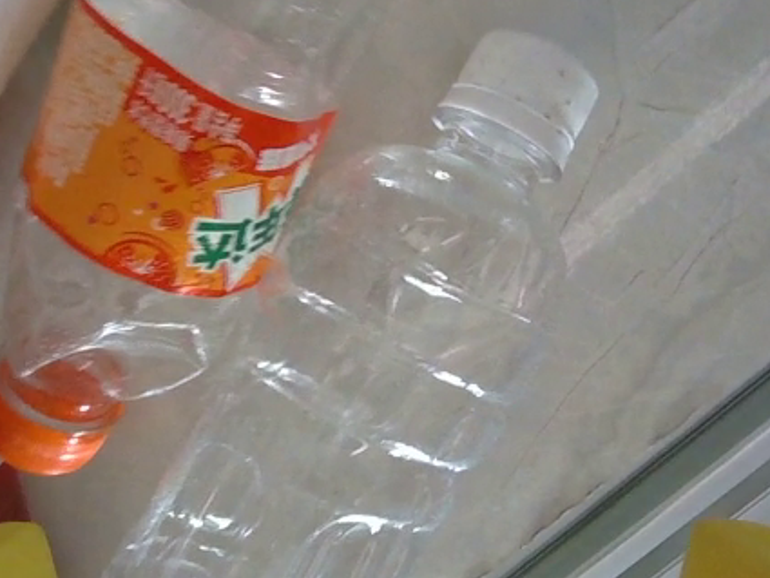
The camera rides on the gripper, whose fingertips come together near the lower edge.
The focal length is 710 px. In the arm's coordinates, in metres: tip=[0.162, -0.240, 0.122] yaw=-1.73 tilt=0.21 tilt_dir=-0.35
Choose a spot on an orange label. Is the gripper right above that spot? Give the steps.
Orange label: at (167, 180)
Spot straight below the gripper: (347, 328)
Offset right in the image ~ -0.034 m
Offset up in the image ~ 0.045 m
Image right, in the arm's axes = (cos(yaw), sin(yaw)) = (cos(-1.73), sin(-1.73)) = (-0.159, -0.987)
Image up, in the arm's axes = (-sin(yaw), cos(yaw)) = (0.987, -0.159)
Move = offset right * image right + offset up * image up = -0.034 * (-0.159, -0.987) + 0.045 * (0.987, -0.159) = (0.050, 0.026) m
Goal = tip + move = (0.162, -0.240) + (0.050, 0.026) = (0.212, -0.214) m
Length of the move = sqrt(0.050**2 + 0.026**2) = 0.056 m
Lined up (within 0.02 m)? 0.056 >= 0.02, so no
